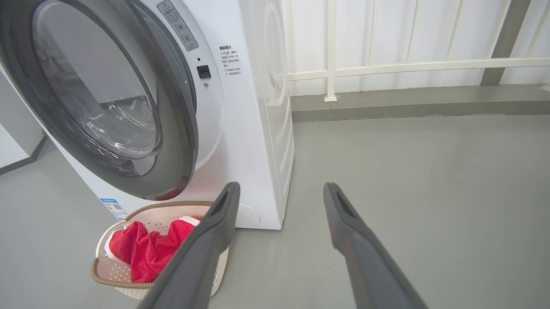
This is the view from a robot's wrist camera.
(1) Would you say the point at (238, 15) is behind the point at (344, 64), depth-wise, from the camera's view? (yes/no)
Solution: no
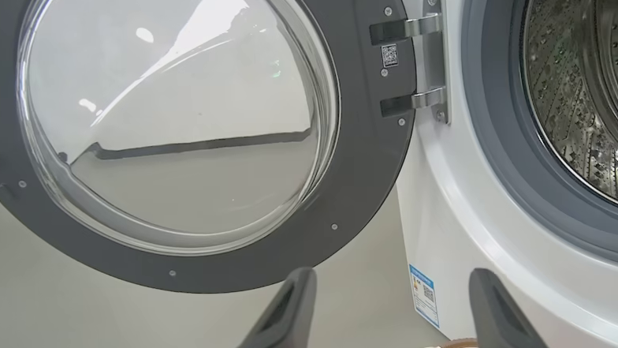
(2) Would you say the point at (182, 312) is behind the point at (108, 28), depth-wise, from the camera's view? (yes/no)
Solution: yes
